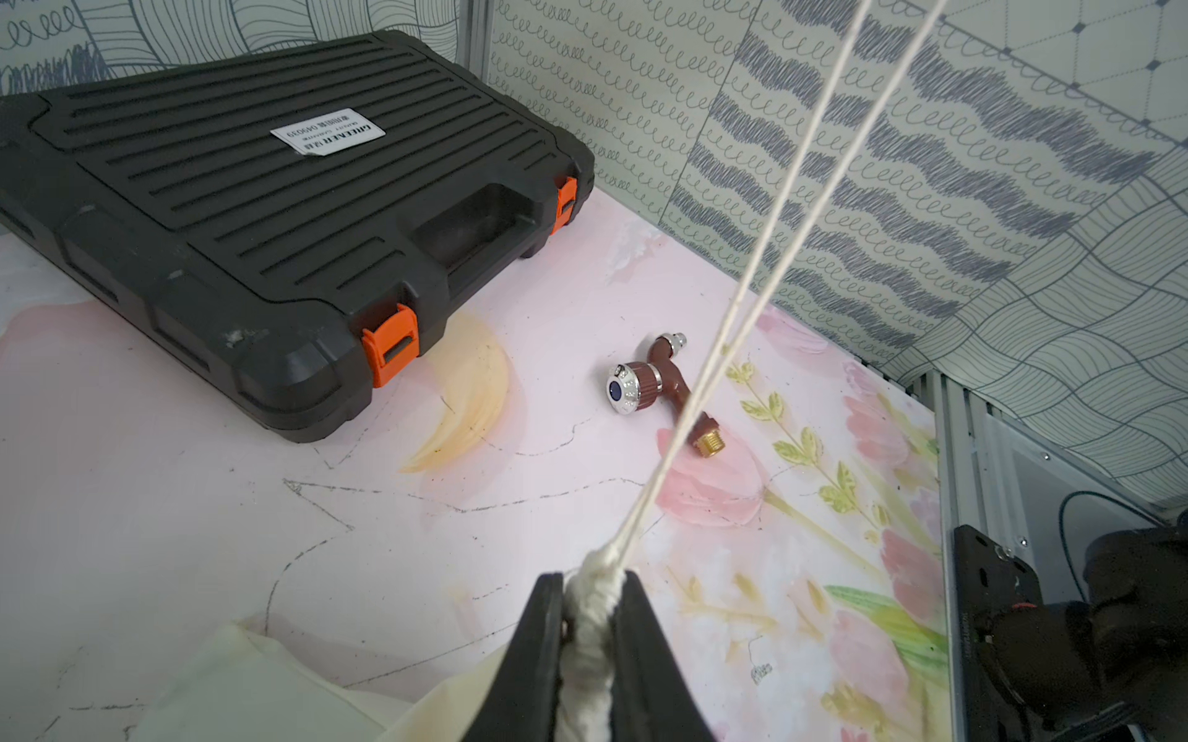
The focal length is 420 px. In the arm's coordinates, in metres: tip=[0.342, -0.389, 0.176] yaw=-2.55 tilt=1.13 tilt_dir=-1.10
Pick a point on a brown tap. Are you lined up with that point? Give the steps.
Brown tap: at (649, 379)
Going straight down, the gripper lands at: (586, 596)
Error right in the picture ≈ 0.090 m
Error up in the picture ≈ 0.172 m
Picture right, in the arm's axes = (cos(yaw), sin(yaw)) = (cos(-2.55), sin(-2.55)) = (-0.830, -0.558)
Picture up, in the arm's axes = (-sin(yaw), cos(yaw)) = (0.558, -0.830)
Move = error right × picture right + error up × picture up = 0.090 × (-0.830, -0.558) + 0.172 × (0.558, -0.830) = (0.021, -0.193) m
Goal = tip + move = (0.342, -0.389) + (0.021, -0.193) = (0.363, -0.582) m
Distance to move = √(0.021² + (-0.193)²) = 0.194 m
Lined up (within 0.02 m)? 0.194 ≥ 0.02, so no
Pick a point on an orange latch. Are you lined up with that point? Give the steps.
Orange latch: at (393, 344)
Going straight down, the gripper lands at: (586, 596)
Error right in the picture ≈ -0.094 m
Error up in the picture ≈ 0.150 m
Picture right, in the arm's axes = (cos(yaw), sin(yaw)) = (cos(-2.55), sin(-2.55)) = (-0.830, -0.558)
Picture up, in the arm's axes = (-sin(yaw), cos(yaw)) = (0.558, -0.830)
Move = error right × picture right + error up × picture up = -0.094 × (-0.830, -0.558) + 0.150 × (0.558, -0.830) = (0.162, -0.072) m
Goal = tip + move = (0.342, -0.389) + (0.162, -0.072) = (0.504, -0.461) m
Distance to move = √(0.162² + (-0.072)²) = 0.177 m
Lined up (within 0.02 m)? 0.177 ≥ 0.02, so no
